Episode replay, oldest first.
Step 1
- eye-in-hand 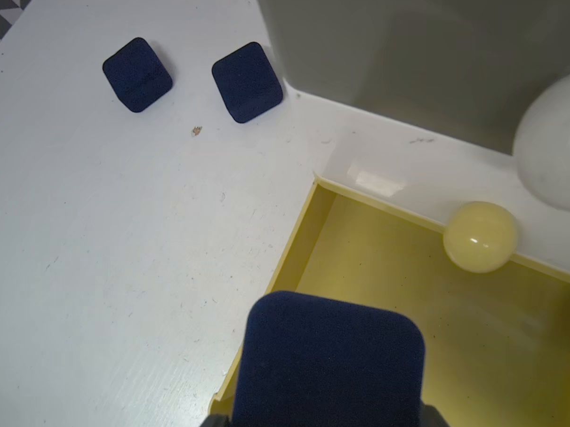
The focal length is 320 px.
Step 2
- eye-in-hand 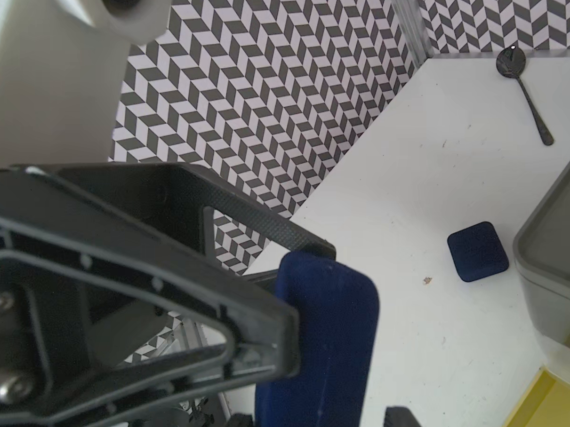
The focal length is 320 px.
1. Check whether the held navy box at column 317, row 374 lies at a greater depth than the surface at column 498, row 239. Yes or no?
No
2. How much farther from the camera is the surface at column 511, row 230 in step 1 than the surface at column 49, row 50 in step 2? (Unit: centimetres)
2.7 cm
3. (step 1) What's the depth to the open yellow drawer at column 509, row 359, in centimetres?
19.9 cm
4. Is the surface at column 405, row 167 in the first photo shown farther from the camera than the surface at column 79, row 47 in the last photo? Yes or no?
Yes
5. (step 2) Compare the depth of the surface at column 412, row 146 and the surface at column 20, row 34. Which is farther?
The surface at column 412, row 146
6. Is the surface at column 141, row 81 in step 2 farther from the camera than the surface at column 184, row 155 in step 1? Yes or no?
Yes
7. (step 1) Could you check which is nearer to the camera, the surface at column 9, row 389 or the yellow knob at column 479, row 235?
The yellow knob at column 479, row 235
